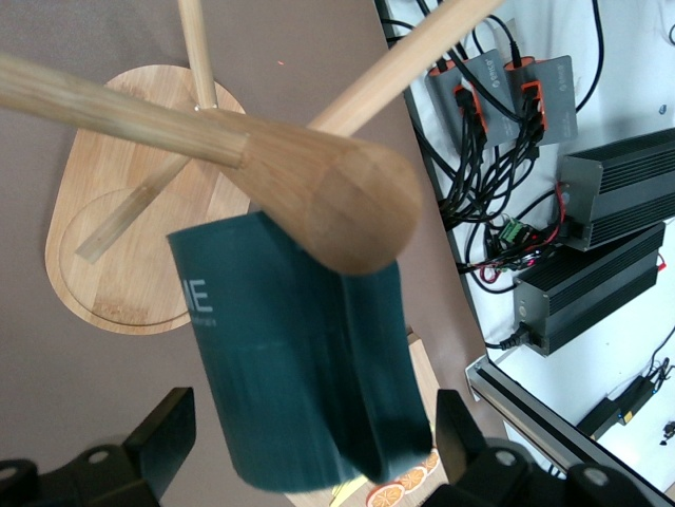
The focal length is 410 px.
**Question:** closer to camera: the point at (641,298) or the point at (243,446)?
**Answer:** Looking at the point at (641,298) and the point at (243,446), the camera sits closer to the point at (243,446).

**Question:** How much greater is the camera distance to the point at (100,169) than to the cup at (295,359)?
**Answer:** Behind the cup at (295,359), at a greater camera distance, sits the point at (100,169), by 17.3 centimeters.

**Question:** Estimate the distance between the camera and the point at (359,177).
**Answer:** The photo places the point at (359,177) at a depth of 7.2 centimeters.

